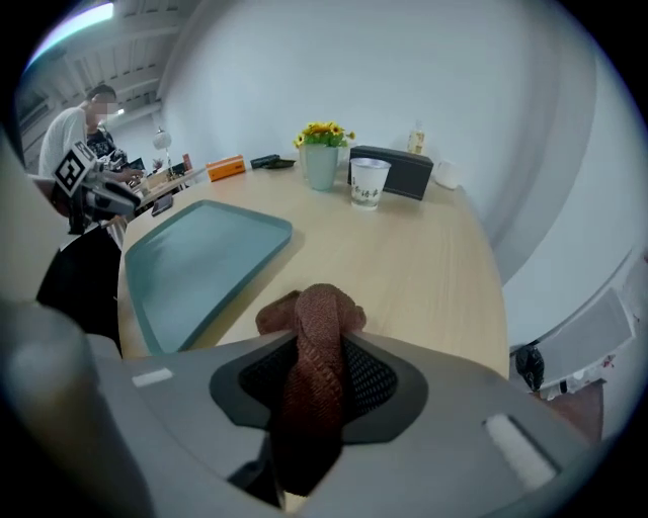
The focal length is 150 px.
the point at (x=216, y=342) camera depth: 4.6 in.
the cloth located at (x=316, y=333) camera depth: 3.5 in.
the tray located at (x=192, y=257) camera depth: 7.9 in.
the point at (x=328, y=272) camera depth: 7.1 in.
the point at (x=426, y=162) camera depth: 11.0 in.
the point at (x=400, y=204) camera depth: 12.4 in.
